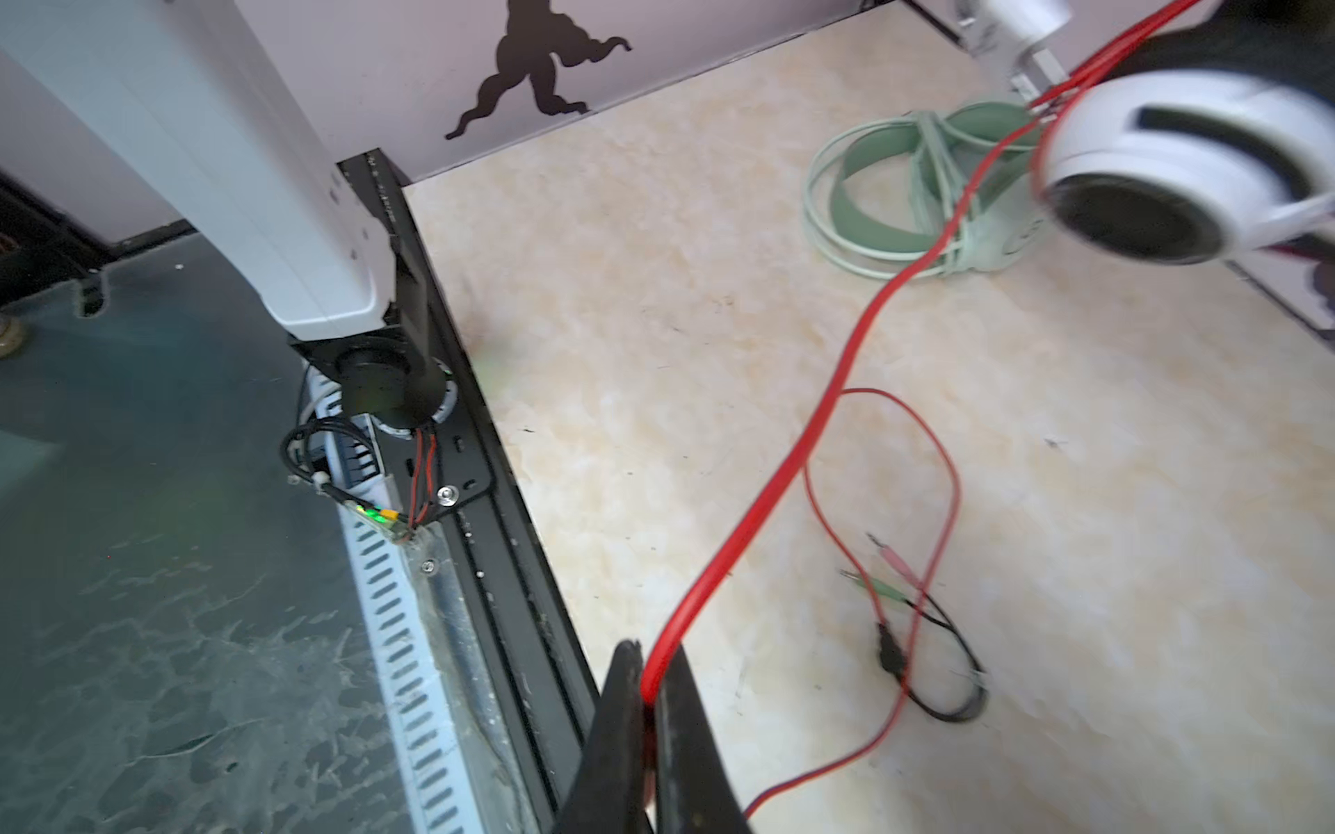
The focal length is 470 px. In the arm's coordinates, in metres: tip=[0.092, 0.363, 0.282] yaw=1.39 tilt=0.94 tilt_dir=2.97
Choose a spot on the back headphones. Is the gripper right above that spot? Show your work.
Back headphones: pixel (1189, 166)
Spot straight below the gripper: (650, 656)
Error right in the picture ≈ 0.209 m
Error up in the picture ≈ 0.153 m
Picture right, in the arm's axes = (cos(yaw), sin(yaw)) = (cos(1.39), sin(1.39)) = (0.180, 0.984)
Picture up, in the arm's axes = (-sin(yaw), cos(yaw)) = (-0.984, 0.180)
Move = error right · picture right + error up · picture up = 0.209 · (0.180, 0.984) + 0.153 · (-0.984, 0.180) = (-0.113, 0.233) m
Goal = tip + move = (0.092, 0.363) + (-0.113, 0.233) = (-0.021, 0.596) m
Distance to move = √((-0.113)² + 0.233²) = 0.259 m
Lined up (within 0.02 m)? 0.259 ≥ 0.02, so no
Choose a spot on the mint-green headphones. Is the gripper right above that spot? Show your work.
Mint-green headphones: pixel (869, 247)
Spot straight below the gripper: (650, 656)
Error right in the picture ≈ 0.208 m
Error up in the picture ≈ 0.314 m
Picture right, in the arm's axes = (cos(yaw), sin(yaw)) = (cos(1.39), sin(1.39)) = (0.180, 0.984)
Picture up, in the arm's axes = (-sin(yaw), cos(yaw)) = (-0.984, 0.180)
Move = error right · picture right + error up · picture up = 0.208 · (0.180, 0.984) + 0.314 · (-0.984, 0.180) = (-0.272, 0.261) m
Goal = tip + move = (0.092, 0.363) + (-0.272, 0.261) = (-0.180, 0.624) m
Distance to move = √((-0.272)² + 0.261²) = 0.377 m
Lined up (within 0.02 m)? 0.377 ≥ 0.02, so no
